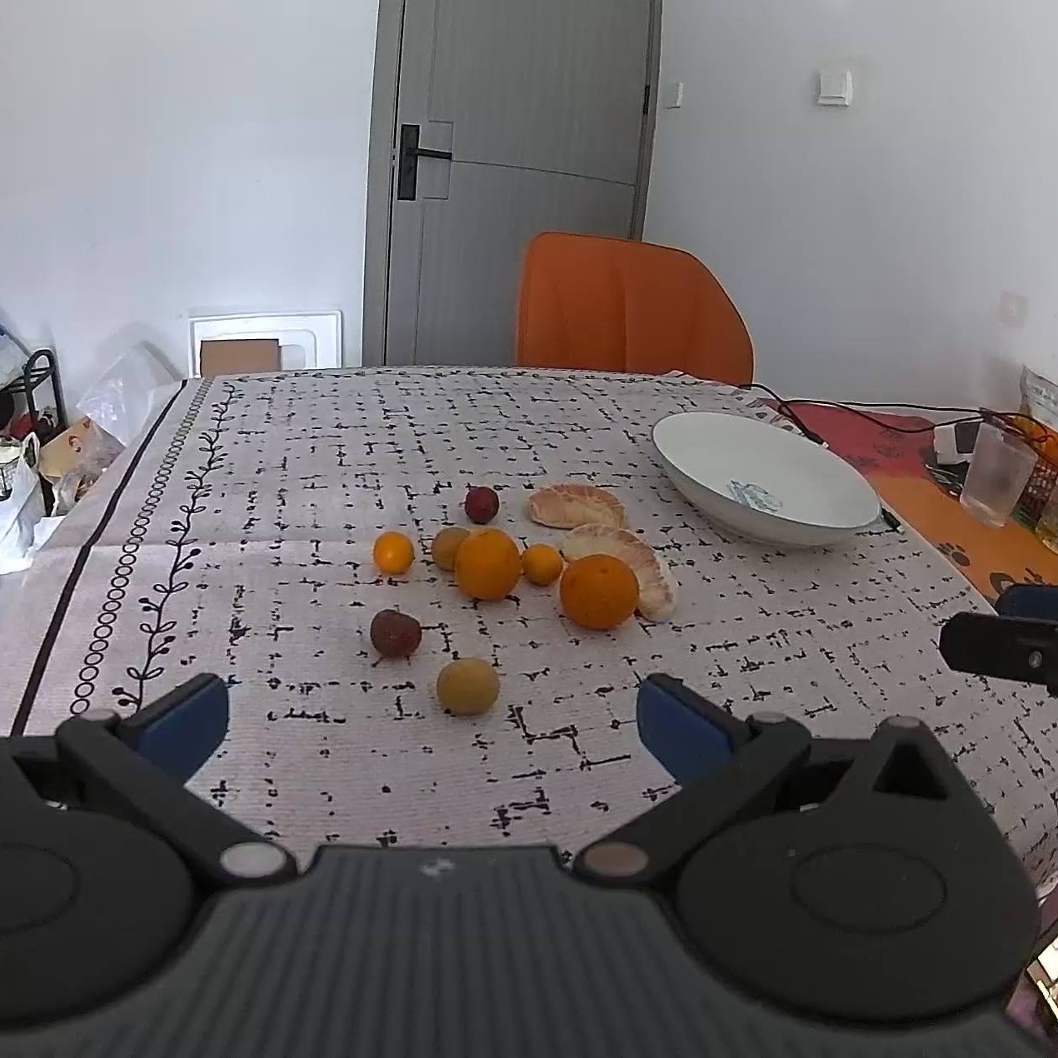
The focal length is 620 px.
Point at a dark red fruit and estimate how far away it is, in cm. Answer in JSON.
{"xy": [393, 631], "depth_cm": 29.9}
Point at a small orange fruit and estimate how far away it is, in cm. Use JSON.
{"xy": [597, 590], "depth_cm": 31.9}
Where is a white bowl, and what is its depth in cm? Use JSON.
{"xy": [755, 476], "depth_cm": 50.5}
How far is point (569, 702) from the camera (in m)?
0.285
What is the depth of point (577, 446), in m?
0.532
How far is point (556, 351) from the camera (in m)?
0.918
